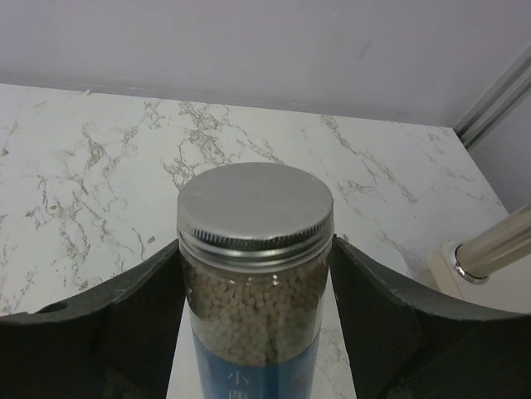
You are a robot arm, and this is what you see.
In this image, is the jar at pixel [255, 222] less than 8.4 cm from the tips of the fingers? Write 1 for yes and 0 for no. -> 1
